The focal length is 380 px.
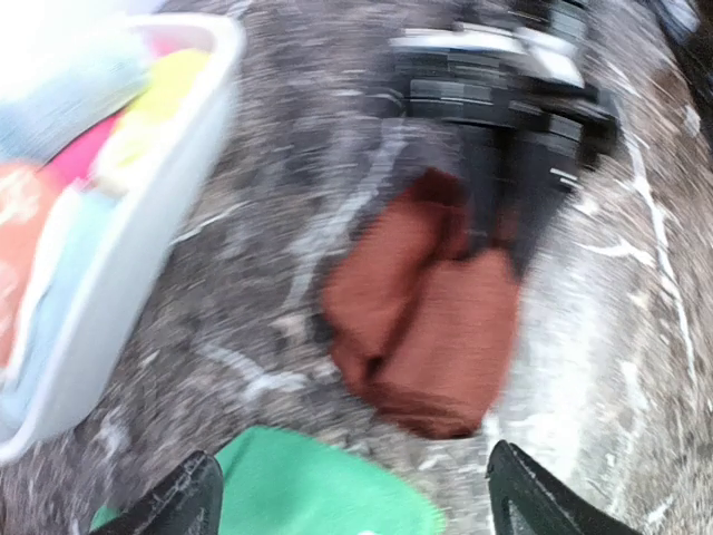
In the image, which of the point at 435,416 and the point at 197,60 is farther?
the point at 197,60

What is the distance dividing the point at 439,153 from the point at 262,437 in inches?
9.00

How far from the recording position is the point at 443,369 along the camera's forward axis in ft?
0.540

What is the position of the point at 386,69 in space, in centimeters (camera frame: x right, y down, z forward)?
(3.5, -18.0, 31.3)

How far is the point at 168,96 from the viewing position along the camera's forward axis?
234 mm

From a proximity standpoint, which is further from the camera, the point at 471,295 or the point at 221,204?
the point at 221,204

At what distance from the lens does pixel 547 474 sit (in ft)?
0.229

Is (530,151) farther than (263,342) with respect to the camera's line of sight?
No

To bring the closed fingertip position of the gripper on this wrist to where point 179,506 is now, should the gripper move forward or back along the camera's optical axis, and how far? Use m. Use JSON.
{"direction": "back", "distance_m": 0.026}

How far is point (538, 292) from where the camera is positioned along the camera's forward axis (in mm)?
228

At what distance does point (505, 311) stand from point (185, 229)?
0.729 feet

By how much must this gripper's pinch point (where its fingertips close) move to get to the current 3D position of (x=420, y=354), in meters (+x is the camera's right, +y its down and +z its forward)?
(0.032, -0.014, 0.081)

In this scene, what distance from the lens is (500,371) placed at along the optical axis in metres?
0.164

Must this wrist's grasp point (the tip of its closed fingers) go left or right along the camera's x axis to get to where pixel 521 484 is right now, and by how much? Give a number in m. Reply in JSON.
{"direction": "right", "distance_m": 0.037}

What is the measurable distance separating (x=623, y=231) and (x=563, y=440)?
162 millimetres

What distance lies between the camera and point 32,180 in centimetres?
17.4

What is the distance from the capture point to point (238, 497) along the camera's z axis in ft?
0.576

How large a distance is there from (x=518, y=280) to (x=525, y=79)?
0.100 meters

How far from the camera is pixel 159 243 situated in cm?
23.3

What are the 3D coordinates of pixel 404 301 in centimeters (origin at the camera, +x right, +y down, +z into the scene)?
(3.2, 1.8, 20.9)

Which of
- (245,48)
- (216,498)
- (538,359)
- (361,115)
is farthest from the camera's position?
(245,48)

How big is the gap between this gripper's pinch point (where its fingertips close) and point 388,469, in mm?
122

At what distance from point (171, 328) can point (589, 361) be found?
0.911ft

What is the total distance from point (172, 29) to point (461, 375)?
33.6 centimetres

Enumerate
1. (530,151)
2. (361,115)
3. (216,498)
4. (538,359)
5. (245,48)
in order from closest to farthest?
(216,498), (530,151), (538,359), (361,115), (245,48)

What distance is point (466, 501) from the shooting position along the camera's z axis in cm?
18.5

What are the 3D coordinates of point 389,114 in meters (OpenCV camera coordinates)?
(0.034, -0.125, 0.291)
